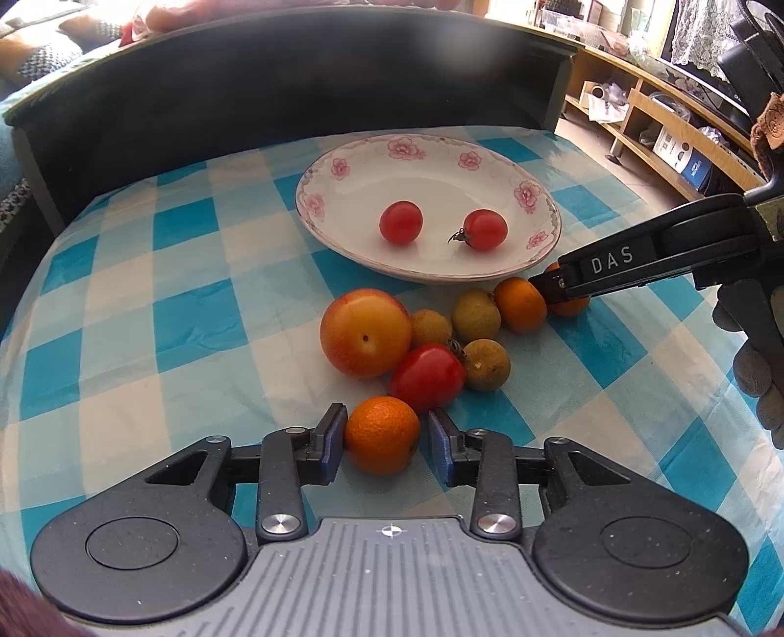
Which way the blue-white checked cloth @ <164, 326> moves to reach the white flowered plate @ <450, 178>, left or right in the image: right.
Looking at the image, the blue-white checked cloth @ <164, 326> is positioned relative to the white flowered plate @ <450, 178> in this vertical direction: down.
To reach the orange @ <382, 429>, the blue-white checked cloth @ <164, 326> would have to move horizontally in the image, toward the right.
